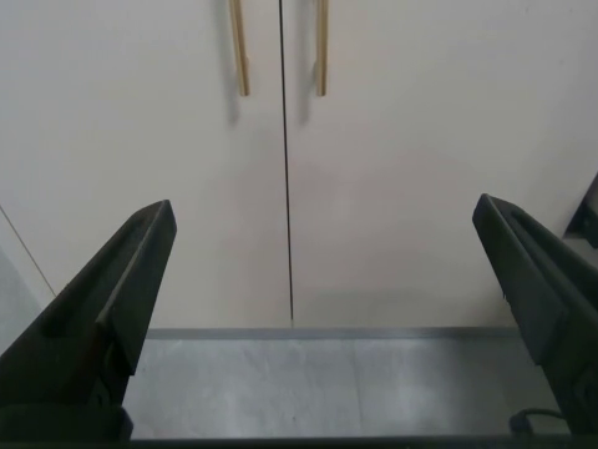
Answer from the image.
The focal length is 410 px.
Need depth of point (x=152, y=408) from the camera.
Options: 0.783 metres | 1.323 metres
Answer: 0.783 metres
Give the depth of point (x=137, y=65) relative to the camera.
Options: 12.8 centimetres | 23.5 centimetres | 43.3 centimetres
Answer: 43.3 centimetres
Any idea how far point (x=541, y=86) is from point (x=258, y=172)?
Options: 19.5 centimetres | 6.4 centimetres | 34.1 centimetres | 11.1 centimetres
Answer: 34.1 centimetres
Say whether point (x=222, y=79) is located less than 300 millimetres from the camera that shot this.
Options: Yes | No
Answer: No
